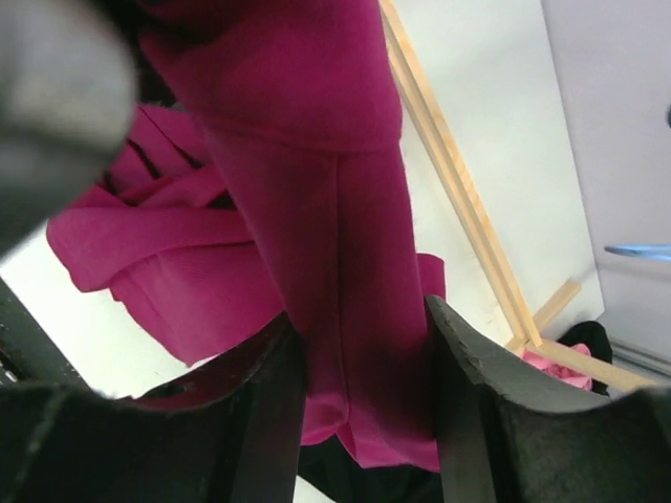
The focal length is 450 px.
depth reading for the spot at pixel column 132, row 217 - 32 centimeters
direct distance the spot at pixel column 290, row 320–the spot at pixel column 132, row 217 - 24 centimeters
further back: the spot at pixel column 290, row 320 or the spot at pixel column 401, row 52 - The spot at pixel column 401, row 52
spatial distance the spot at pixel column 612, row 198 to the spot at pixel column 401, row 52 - 42 centimeters
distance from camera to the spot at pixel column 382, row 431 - 13 centimeters
